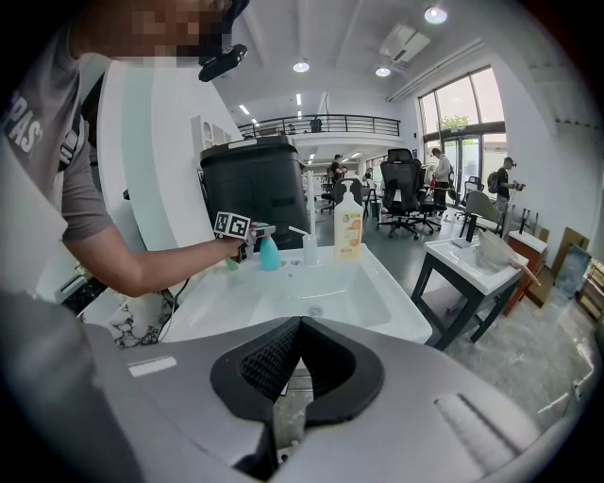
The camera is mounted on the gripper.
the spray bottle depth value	545 millimeters
